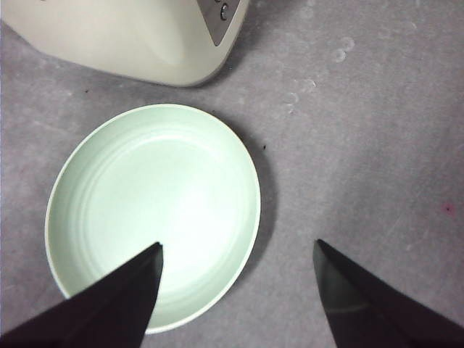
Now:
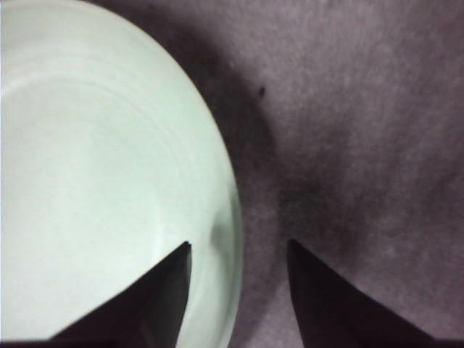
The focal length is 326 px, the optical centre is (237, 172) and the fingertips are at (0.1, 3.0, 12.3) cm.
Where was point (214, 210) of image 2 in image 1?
[250, 197]
